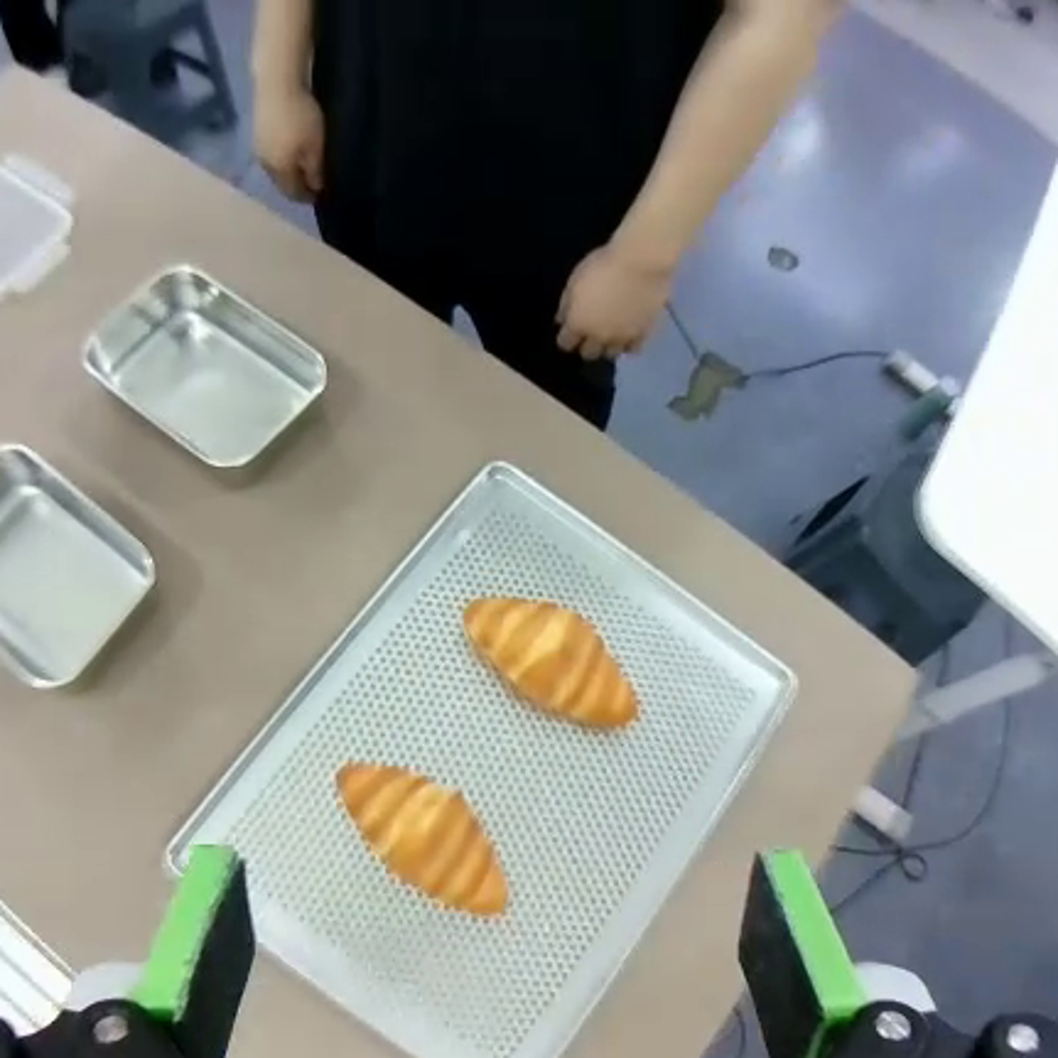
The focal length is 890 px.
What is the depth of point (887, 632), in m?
1.35
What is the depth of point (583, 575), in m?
0.70
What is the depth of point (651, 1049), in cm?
59.4
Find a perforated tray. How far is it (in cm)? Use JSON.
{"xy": [597, 821], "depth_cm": 63.9}
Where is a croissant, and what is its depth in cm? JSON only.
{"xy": [418, 823], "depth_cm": 57.5}
